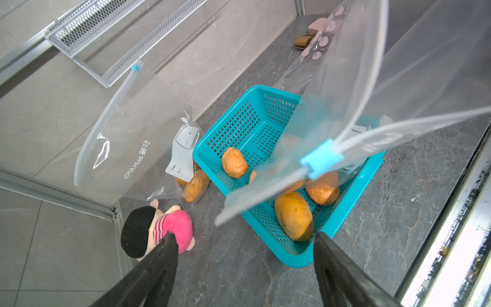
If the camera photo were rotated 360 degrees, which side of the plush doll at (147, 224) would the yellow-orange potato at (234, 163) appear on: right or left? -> Right.
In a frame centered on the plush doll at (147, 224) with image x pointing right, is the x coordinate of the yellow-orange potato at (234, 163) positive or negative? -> Positive.
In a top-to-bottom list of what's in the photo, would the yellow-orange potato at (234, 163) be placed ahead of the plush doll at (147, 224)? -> Yes.
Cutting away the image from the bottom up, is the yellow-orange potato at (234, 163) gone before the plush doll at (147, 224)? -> No.
